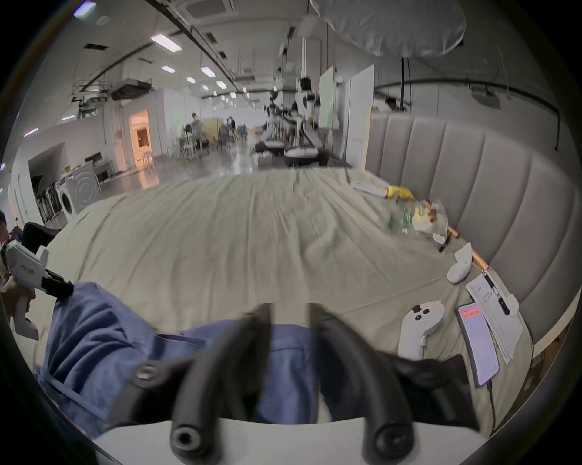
The depth of the spot at (361, 208) is 48.3 cm.
The depth of the spot at (269, 238) is 36.7 cm.
The depth of the spot at (386, 196) is 55.7 cm.
The depth of the spot at (309, 89) is 202.7 cm.
The depth of the spot at (210, 186) is 65.4 cm.
The depth of the spot at (213, 273) is 28.1 cm.
